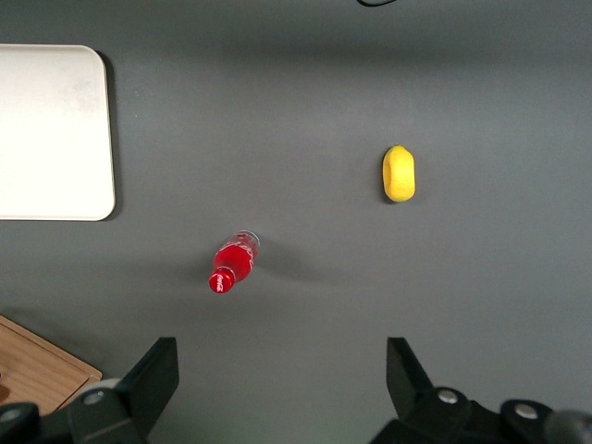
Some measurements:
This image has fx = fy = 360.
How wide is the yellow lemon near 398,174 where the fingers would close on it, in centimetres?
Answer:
4.9 centimetres
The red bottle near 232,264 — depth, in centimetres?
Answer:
44.7 centimetres
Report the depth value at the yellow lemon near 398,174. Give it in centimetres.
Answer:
52.9 centimetres
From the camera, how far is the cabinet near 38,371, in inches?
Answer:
22.1 inches
